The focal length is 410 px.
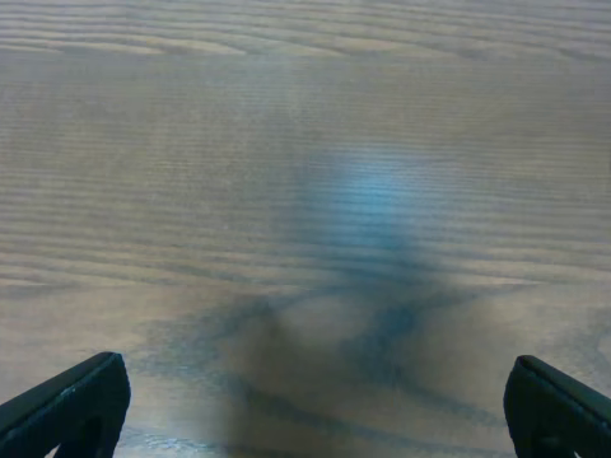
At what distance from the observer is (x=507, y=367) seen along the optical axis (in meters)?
0.205

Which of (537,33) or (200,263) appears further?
(537,33)

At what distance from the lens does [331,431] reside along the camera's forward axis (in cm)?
19.1

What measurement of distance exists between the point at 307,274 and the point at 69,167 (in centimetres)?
16.4

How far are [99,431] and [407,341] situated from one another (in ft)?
0.518

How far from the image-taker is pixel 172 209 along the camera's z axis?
0.245 meters

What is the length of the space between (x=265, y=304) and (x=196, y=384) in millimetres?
51

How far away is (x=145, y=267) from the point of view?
228 mm

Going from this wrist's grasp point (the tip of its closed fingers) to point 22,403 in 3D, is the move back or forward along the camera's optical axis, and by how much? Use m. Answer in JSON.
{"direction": "back", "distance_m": 0.027}

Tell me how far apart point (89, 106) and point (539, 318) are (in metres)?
0.308

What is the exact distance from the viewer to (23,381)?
200 millimetres

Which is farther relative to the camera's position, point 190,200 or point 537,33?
point 537,33

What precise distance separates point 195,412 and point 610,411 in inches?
6.82

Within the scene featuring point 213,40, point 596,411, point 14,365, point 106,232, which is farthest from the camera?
point 213,40

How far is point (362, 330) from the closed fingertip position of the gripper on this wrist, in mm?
123

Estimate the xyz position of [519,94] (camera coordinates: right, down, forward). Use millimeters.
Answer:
(153, -96, 291)

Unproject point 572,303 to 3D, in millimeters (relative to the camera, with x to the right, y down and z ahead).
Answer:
(145, 41, 220)

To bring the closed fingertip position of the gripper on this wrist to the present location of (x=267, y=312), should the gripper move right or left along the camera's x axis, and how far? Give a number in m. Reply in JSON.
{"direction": "left", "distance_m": 0.020}

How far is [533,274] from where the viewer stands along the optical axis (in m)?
0.228

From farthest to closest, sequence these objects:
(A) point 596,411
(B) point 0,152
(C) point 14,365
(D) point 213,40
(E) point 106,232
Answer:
(D) point 213,40, (B) point 0,152, (E) point 106,232, (C) point 14,365, (A) point 596,411

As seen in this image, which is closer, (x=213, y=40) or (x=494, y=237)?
(x=494, y=237)

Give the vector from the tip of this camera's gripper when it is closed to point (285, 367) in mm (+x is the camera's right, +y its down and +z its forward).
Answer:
(-10, 34, 109)

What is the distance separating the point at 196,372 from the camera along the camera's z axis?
20.3cm

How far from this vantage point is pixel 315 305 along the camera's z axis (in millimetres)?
219

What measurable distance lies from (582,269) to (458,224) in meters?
0.072

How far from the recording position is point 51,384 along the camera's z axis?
75 mm

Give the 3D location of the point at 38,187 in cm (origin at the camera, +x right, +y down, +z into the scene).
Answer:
(-16.1, -2.5, 25.1)
